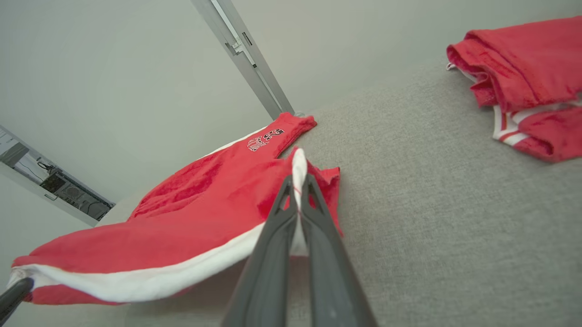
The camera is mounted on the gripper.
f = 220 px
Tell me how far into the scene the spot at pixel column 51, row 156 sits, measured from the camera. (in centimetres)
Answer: Approximately 91.8 cm.
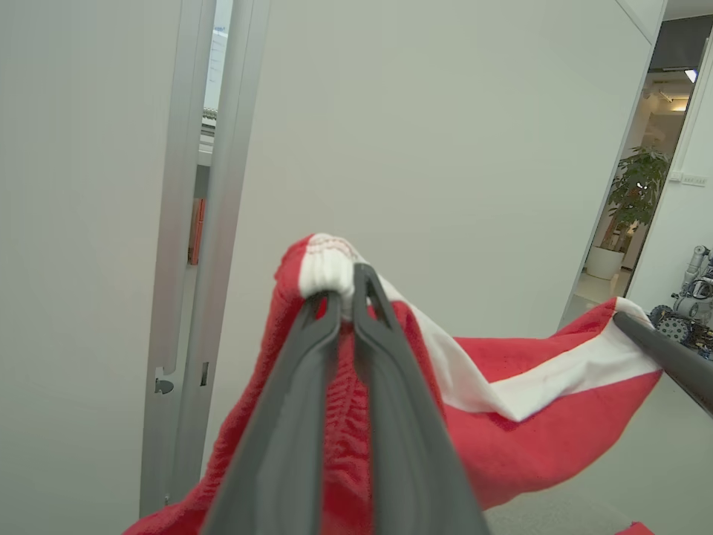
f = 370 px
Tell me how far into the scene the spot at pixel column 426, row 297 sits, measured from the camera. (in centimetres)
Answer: Approximately 65.3 cm.
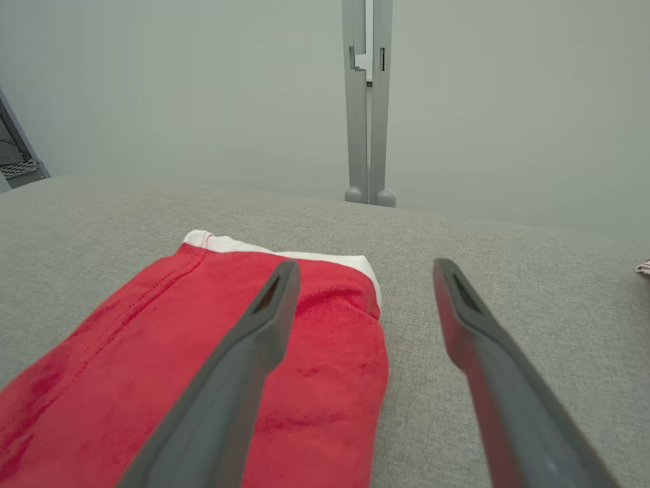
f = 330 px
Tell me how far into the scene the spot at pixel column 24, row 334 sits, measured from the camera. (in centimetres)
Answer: Approximately 25.8 cm.
